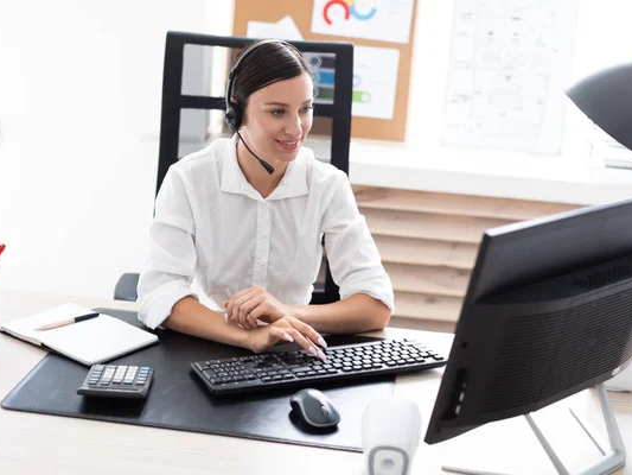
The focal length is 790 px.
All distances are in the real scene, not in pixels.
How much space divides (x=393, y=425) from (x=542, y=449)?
0.28 m

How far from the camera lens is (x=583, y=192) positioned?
2.39m

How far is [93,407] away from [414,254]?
1555 mm

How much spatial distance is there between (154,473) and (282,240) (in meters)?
0.76

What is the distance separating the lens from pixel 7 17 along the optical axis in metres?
2.60

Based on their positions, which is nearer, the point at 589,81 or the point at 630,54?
the point at 589,81

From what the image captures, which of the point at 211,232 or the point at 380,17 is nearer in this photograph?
the point at 211,232

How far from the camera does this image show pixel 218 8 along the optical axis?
8.46 ft

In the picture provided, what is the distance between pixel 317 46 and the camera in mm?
1738

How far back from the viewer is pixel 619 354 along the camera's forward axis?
1.10 metres

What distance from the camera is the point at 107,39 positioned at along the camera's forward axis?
2.57 meters

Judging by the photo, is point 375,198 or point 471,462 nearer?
point 471,462

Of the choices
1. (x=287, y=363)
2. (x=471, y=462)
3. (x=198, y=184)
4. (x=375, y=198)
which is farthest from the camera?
(x=375, y=198)

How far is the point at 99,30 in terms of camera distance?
2.57 meters

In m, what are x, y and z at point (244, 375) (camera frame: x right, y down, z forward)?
(-0.11, 0.21, 1.22)

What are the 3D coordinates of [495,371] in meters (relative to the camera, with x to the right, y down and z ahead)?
(0.21, 0.16, 0.93)

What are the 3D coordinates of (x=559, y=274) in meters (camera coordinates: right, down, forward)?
(0.30, 0.05, 0.98)

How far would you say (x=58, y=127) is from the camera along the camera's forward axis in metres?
2.67

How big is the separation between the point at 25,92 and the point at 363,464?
6.83 feet

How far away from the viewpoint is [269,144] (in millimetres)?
1567

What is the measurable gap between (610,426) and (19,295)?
111 cm

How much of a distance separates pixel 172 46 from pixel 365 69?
3.53 ft

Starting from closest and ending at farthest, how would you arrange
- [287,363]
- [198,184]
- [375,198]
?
[287,363] → [198,184] → [375,198]
